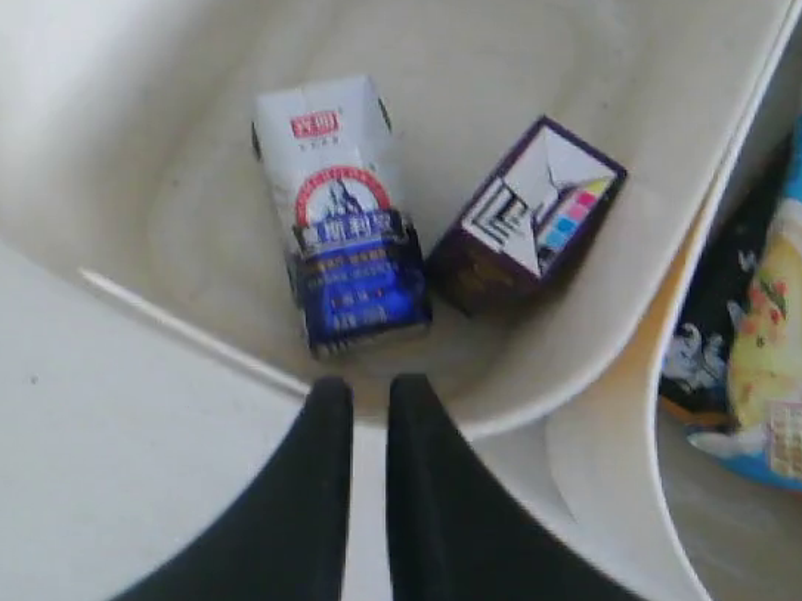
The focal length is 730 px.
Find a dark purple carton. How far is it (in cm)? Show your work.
Pixel: (528, 226)
Opposite edges: (477, 190), (575, 264)
Size in pixels = sqrt((575 - 477)**2 + (264 - 190)**2) = 123 px
Physical size ~ 3.9 cm
Depth = focal length * physical size / size in pixels = 730 * 3.9 / 123 = 23.1 cm
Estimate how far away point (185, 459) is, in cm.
28.6
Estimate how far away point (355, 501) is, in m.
0.283
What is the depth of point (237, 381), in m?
0.294
